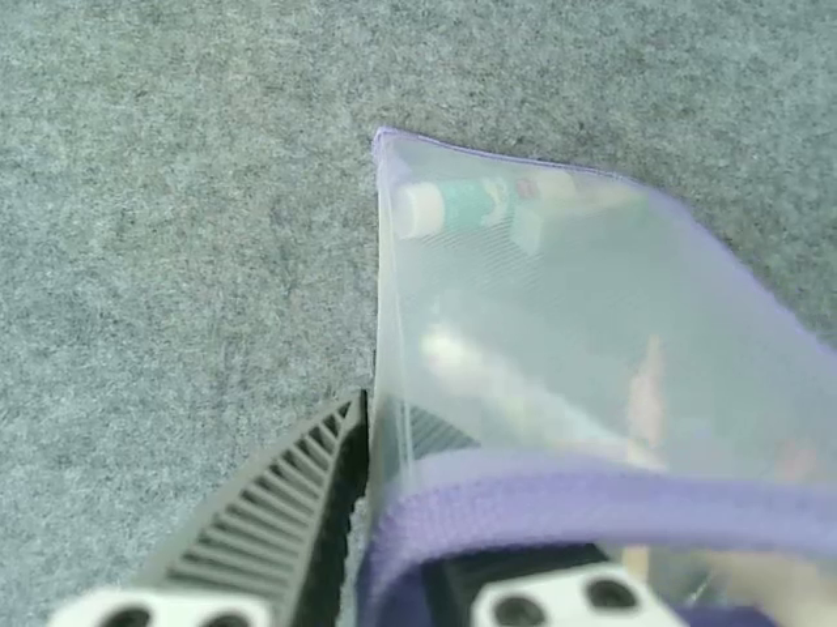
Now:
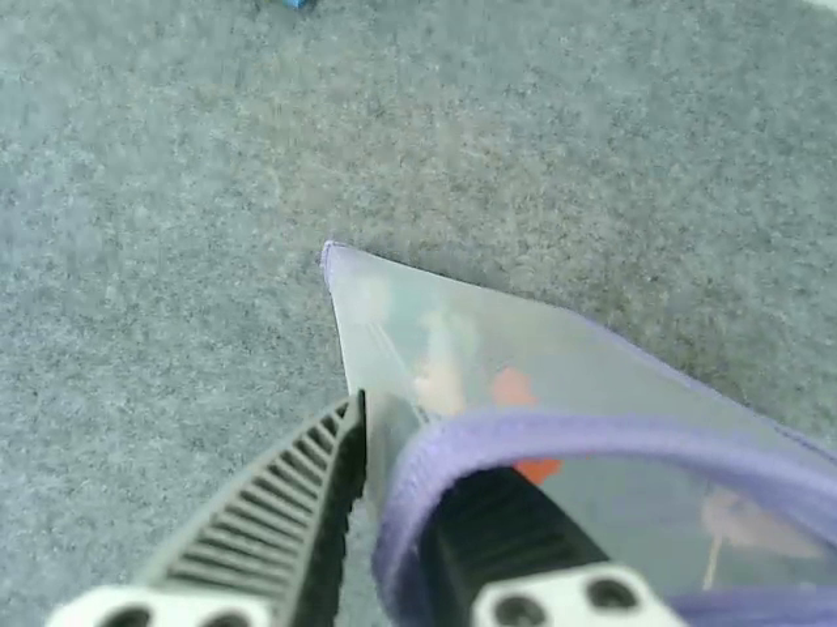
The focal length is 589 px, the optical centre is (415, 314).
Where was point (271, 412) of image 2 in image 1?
[131, 403]
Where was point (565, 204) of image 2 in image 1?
[402, 76]
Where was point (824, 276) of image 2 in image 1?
[709, 85]
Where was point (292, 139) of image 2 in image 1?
[61, 80]
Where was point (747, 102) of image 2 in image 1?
out of view
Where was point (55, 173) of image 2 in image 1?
out of view
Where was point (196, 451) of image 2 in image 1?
[64, 465]
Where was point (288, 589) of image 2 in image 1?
on the gripper
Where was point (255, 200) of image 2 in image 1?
[40, 168]
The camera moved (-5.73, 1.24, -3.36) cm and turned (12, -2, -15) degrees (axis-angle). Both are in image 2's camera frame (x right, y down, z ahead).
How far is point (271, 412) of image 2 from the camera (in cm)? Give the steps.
In image 1: (131, 403)
Lens distortion: small
With the camera's turn undone = (131, 403) rotated by (-12, 2, 15) degrees = (115, 453)
Shift in x = 115 - 271 = -156 px
Pixels from centre = 115 - 415 = -300 px
Depth = (focal length * move right - pixels from centre * move ahead) / shift = (589 * (-5.73) - (-300) * (-3.36)) / (-156) = (-3374.97 - 1008) / (-156) = -4382.97 / (-156) = 28.1 cm
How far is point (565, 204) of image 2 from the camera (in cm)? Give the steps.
In image 1: (402, 76)
Lens distortion: small
With the camera's turn undone = (402, 76) rotated by (-12, 2, 15) degrees = (466, 216)
Shift in x = 466 - 565 = -99 px
Pixels from centre = 466 - 415 = 51 px
Depth = (focal length * move right - pixels from centre * move ahead) / shift = (589 * (-5.73) - 51 * (-3.36)) / (-99) = (-3374.97 - (-171.36)) / (-99) = -3203.61 / (-99) = 32.4 cm
